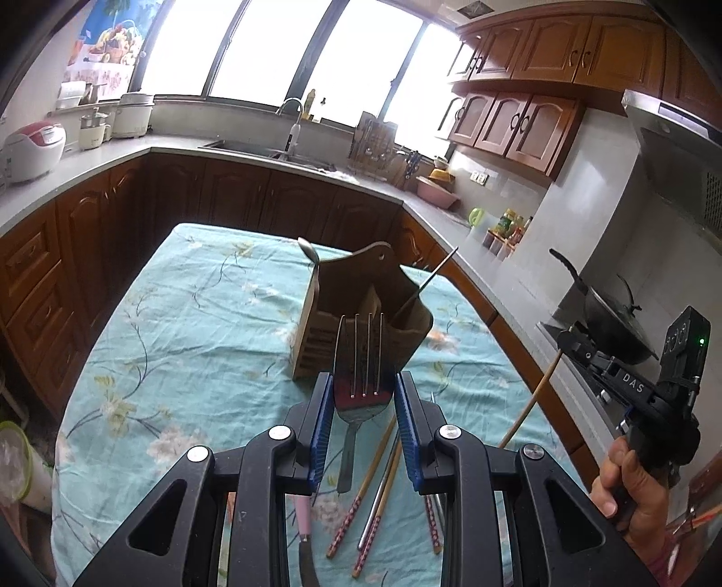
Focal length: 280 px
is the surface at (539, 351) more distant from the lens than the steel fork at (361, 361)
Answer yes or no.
Yes

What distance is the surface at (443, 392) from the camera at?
Approx. 431 mm

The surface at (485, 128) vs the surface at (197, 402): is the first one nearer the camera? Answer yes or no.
No

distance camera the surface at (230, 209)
Approx. 1247 mm

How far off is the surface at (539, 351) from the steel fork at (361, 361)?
Approx. 638 mm

